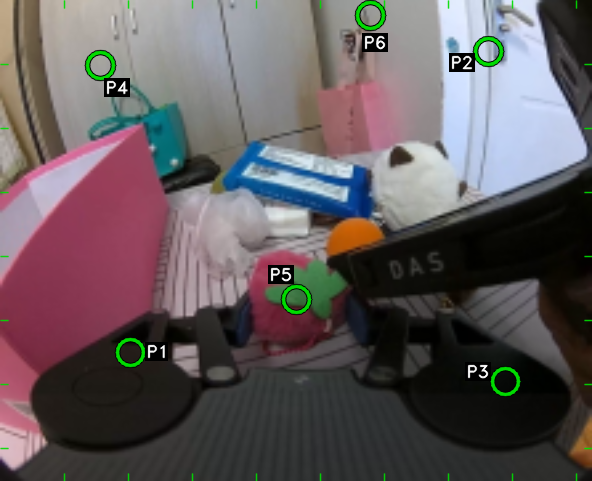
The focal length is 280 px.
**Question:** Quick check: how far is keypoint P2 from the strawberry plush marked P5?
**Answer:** Straight line: 67.6 cm.

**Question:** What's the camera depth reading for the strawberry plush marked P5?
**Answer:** The depth is 12.9 cm.

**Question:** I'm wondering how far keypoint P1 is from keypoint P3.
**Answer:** Somewhere around 9.7 cm.

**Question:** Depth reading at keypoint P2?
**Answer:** That's 41.4 cm.

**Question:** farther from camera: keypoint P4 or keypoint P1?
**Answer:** Keypoint P4.

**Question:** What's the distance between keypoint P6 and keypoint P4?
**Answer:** Just about 89.6 cm.

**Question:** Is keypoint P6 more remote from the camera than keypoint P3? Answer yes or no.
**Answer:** yes

